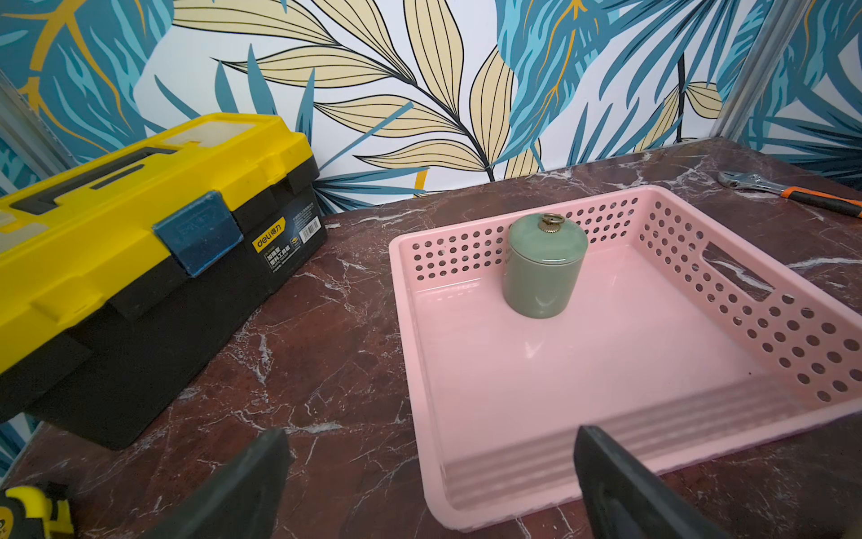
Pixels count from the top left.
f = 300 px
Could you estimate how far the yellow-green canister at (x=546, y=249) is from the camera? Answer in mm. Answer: 298 mm
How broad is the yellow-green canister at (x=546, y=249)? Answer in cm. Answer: 7.5 cm
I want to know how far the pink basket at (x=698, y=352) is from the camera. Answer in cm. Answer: 30.3 cm
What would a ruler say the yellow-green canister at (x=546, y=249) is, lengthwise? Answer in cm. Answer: 10.9 cm
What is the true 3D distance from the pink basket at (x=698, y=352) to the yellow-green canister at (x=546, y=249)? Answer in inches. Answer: 7.2 in
